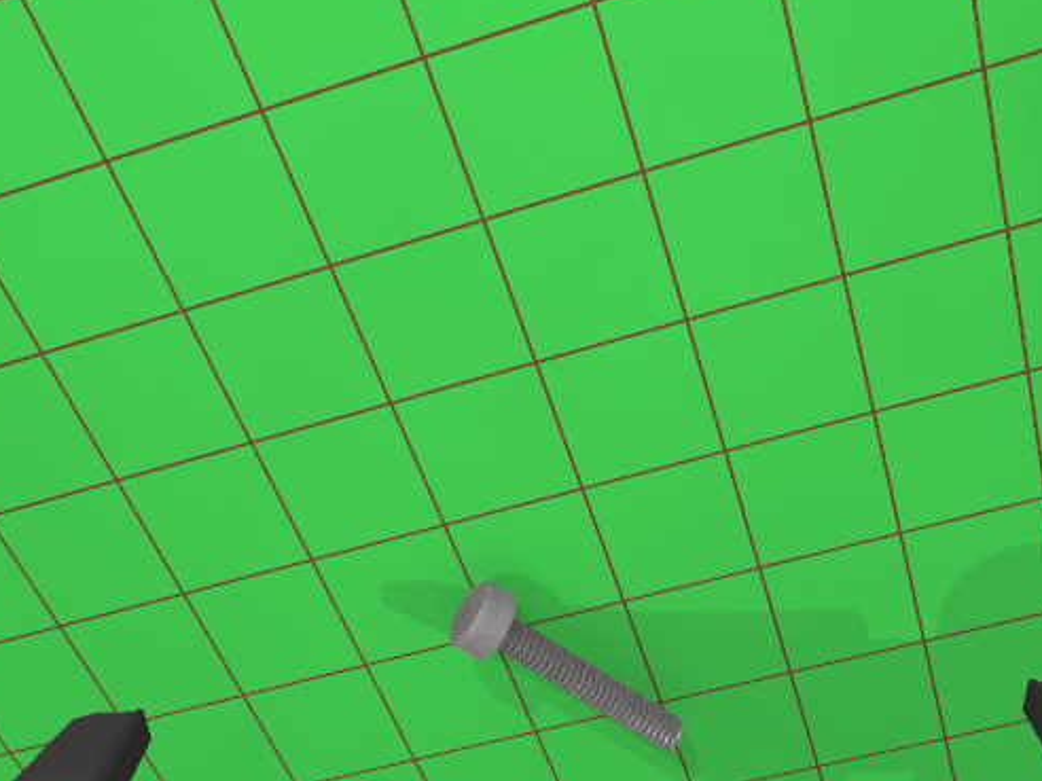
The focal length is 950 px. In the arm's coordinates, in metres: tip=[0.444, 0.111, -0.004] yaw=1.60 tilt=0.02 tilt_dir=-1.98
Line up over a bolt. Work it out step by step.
Bolt: pixel (562, 665)
Going straight down, the gripper lands at: (586, 538)
Error right in the image ≈ -0.003 m
Error up in the image ≈ -0.016 m
Image right, in the arm's axes = (cos(yaw), sin(yaw)) = (cos(1.60), sin(1.60)) = (-0.029, 1.000)
Image up, in the arm's axes = (-sin(yaw), cos(yaw)) = (-1.000, -0.029)
Move = error right * image right + error up * image up = -0.003 * (-0.029, 1.000) + (-0.016) * (-1.000, -0.029) = (0.016, -0.003) m
Goal = tip + move = (0.444, 0.111) + (0.016, -0.003) = (0.460, 0.108) m
Length of the move = sqrt(0.016^2 + (-0.003)^2) = 0.016 m
Already lined up (within 0.02 m)? 0.016 < 0.02, so yes
